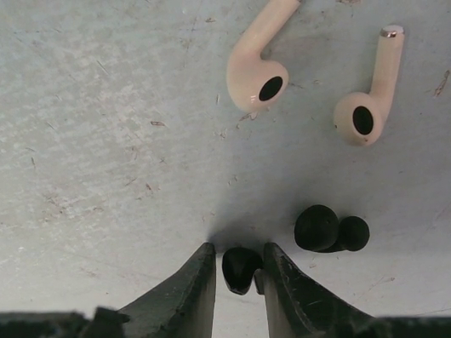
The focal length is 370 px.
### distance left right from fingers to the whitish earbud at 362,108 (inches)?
1.3 inches to the right

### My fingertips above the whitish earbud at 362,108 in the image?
no

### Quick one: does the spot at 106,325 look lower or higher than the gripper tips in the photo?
lower

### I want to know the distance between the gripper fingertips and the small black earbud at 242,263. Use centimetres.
0.9 centimetres

